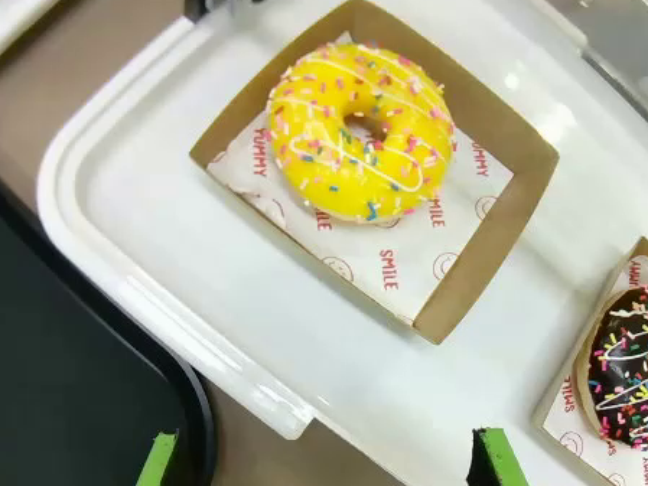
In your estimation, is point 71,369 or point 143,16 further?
point 143,16

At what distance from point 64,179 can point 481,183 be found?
20.6 cm

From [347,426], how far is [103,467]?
116 mm

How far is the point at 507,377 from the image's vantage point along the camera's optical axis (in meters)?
0.23

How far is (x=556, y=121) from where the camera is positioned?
0.887 feet

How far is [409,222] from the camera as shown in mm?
251

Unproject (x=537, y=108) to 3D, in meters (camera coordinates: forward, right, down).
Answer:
(0.272, 0.118, -0.077)

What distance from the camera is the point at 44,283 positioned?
235 millimetres

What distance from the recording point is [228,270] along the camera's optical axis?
0.24 m

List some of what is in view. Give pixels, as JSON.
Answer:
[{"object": "yellow donut", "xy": [362, 133]}]

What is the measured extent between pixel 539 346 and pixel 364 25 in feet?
0.61

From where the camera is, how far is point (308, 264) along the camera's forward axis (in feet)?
0.80

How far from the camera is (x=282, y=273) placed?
243mm

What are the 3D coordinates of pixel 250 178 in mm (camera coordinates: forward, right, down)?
(251, -36, -31)

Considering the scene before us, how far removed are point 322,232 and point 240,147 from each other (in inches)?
2.32

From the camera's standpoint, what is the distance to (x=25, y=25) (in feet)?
0.88
